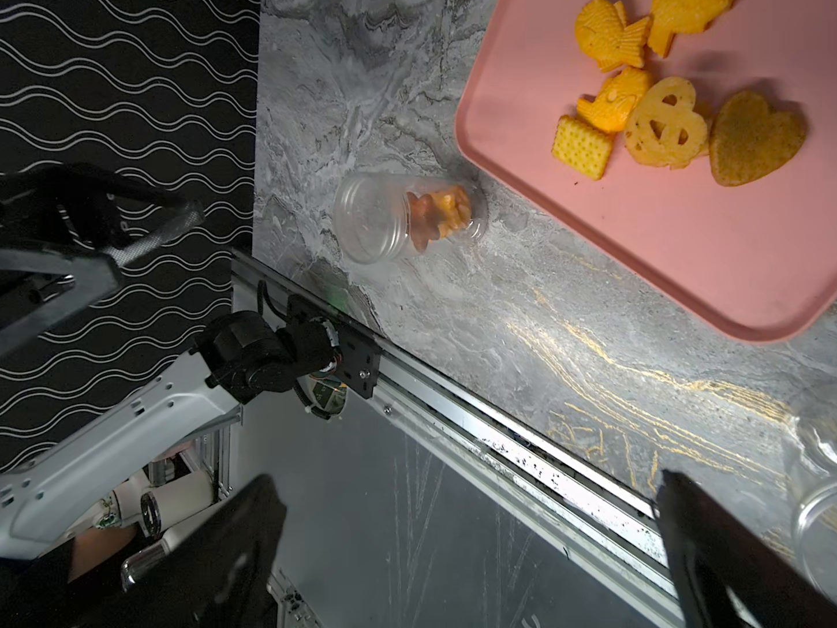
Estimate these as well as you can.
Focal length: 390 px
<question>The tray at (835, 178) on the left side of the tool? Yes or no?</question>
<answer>no</answer>
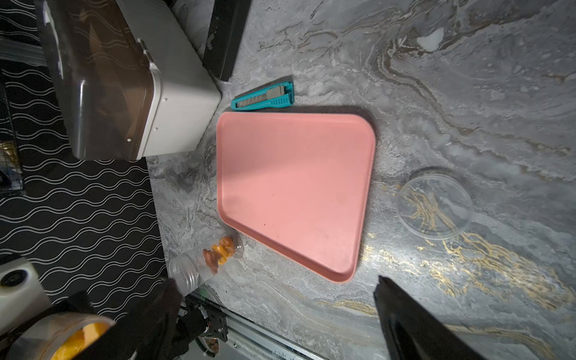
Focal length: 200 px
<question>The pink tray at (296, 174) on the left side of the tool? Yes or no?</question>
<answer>no</answer>
